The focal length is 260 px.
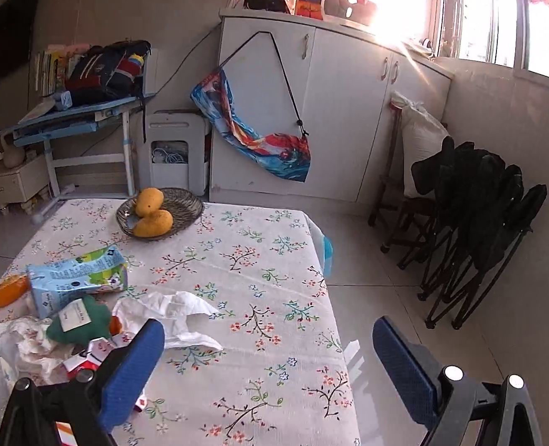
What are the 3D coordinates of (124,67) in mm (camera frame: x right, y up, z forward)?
(-606, 667, 788)

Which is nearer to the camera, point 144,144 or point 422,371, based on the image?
point 422,371

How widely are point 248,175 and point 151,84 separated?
75.1cm

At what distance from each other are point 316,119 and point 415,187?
1.802 feet

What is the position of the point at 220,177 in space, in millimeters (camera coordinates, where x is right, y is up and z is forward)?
(-269, 227, 1250)

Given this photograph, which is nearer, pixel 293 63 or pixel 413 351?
pixel 413 351

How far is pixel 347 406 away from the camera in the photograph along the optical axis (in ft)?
0.59

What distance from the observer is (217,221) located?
417mm

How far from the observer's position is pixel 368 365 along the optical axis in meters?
0.66

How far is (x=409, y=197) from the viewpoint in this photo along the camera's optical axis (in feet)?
3.46

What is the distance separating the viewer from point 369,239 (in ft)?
4.11

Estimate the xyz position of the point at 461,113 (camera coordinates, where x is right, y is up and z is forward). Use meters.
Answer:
(0.941, 0.588, 0.961)

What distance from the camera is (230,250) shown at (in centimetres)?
35.8

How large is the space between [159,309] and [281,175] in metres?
1.03

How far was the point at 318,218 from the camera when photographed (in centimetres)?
134.7

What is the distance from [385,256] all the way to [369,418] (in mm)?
775

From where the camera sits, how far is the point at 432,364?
0.07 m

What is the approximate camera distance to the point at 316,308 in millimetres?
283

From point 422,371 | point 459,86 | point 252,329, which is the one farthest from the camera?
point 459,86

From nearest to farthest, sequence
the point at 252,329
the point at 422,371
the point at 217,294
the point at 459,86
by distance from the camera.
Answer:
the point at 422,371, the point at 252,329, the point at 217,294, the point at 459,86

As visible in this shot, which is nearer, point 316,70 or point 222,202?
point 316,70

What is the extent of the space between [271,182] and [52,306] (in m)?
1.17

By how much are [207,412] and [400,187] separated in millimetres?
1206
